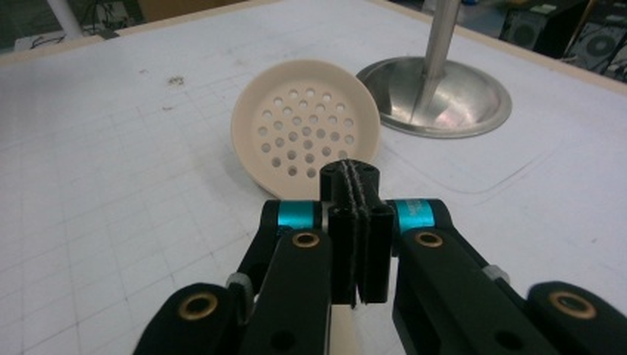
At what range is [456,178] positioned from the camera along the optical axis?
226mm

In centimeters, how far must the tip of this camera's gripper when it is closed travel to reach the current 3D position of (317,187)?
10.6

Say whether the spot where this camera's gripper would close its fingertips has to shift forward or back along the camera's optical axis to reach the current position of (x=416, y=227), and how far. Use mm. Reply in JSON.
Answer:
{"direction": "back", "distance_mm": 35}

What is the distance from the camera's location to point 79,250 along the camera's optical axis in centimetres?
19.3

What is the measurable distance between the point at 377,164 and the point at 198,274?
0.14 m

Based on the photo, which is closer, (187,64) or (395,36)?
(187,64)

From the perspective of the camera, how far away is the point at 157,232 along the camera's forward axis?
20.0 cm

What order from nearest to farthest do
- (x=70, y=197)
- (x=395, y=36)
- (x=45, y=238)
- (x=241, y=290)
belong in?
(x=241, y=290)
(x=45, y=238)
(x=70, y=197)
(x=395, y=36)

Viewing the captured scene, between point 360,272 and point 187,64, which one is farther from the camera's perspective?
point 187,64

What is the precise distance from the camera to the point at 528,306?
5.5cm

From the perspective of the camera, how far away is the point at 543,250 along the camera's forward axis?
0.599ft

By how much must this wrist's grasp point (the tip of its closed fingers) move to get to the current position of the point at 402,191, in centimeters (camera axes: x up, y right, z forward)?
(-0.3, 5.2, 10.7)

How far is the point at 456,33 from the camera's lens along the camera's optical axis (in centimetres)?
41.5

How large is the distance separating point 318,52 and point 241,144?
0.22 meters

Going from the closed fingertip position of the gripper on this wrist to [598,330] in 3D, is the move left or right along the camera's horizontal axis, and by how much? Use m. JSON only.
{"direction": "right", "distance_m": 0.033}

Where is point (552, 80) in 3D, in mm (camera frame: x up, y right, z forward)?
(97, 240, 320)

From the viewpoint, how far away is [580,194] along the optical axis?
0.696ft

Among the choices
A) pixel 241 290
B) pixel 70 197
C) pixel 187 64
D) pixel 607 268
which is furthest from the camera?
pixel 187 64

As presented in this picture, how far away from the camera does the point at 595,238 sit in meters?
0.19

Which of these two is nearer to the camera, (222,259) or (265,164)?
(222,259)

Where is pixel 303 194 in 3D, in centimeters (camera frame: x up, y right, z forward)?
(-1.2, -0.6, 21.6)

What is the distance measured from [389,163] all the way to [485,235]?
80 millimetres

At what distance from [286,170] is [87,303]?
0.14m

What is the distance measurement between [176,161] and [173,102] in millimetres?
93

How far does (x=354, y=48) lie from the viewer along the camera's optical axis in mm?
388

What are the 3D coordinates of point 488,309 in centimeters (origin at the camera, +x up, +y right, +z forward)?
(-2.0, 2.7, 4.9)

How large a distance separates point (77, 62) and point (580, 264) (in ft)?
1.70
